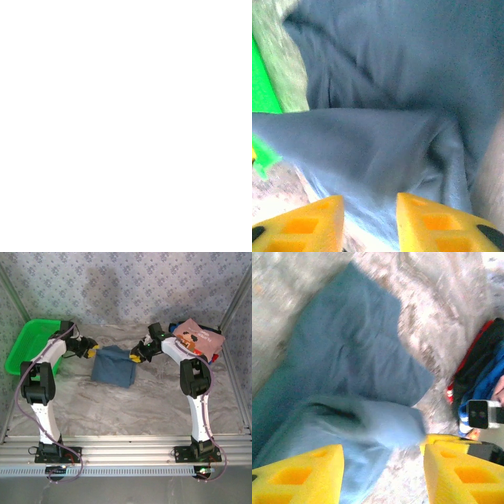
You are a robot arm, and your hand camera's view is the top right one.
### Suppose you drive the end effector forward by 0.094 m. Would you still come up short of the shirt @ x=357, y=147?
No.

